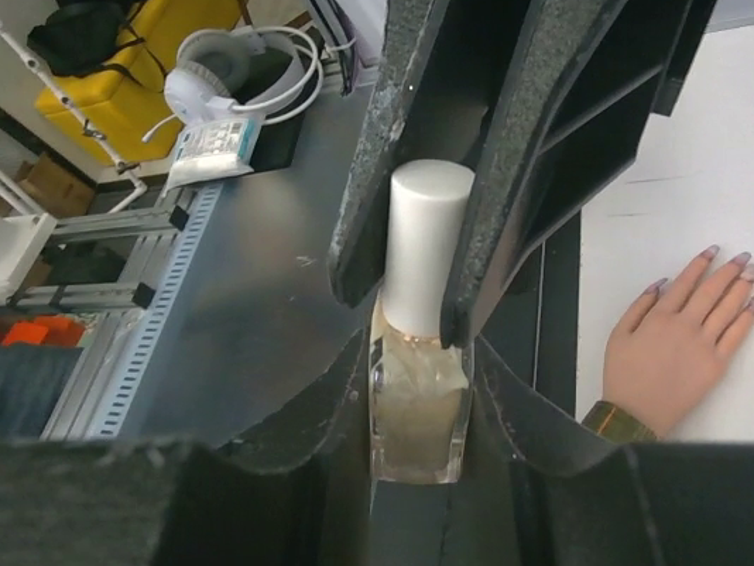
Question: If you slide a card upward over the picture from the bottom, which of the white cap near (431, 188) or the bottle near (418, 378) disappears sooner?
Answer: the bottle

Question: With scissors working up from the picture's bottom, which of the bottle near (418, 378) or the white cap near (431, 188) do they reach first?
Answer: the bottle

